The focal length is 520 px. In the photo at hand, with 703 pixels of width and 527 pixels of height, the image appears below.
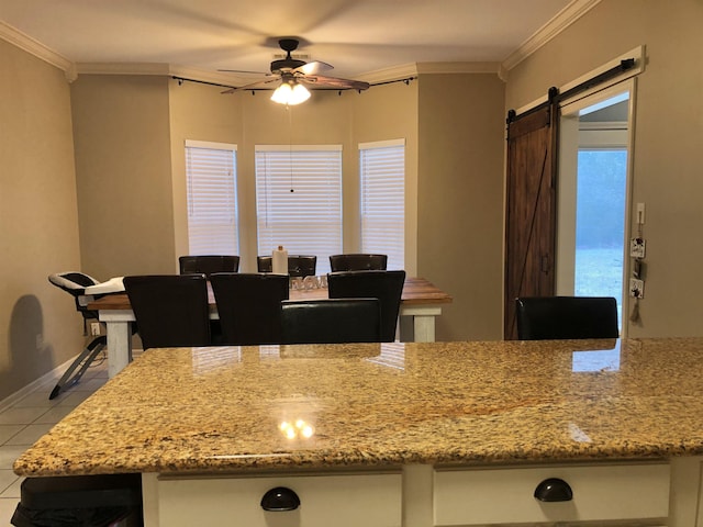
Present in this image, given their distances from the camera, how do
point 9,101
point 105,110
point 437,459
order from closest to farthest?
1. point 437,459
2. point 9,101
3. point 105,110

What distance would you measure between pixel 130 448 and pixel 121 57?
416 centimetres

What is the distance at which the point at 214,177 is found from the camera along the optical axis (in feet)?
16.4

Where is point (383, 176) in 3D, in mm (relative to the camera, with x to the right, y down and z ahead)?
(311, -838, 5004)

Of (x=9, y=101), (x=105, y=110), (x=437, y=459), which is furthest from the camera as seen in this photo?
(x=105, y=110)

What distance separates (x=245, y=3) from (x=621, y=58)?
2205 mm

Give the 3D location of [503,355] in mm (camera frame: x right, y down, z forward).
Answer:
(485, 292, 1661)

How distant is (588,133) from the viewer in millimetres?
4871

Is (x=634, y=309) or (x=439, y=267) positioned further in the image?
(x=439, y=267)

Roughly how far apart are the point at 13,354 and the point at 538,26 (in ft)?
14.4

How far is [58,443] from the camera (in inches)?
40.5

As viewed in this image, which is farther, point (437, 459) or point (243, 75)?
point (243, 75)

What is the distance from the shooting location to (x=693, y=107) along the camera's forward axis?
7.46 ft

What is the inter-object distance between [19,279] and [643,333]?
13.2 ft

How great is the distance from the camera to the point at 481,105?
15.3 ft

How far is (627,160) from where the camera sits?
9.10 feet

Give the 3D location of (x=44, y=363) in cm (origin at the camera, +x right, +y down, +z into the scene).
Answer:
(-240, 79, 408)

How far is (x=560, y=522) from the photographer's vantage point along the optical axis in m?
1.05

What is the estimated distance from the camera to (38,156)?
4016mm

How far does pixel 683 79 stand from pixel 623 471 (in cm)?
201

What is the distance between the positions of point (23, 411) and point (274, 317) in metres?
2.08

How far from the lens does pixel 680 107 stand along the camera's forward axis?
235 cm

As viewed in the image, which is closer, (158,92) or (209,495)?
(209,495)
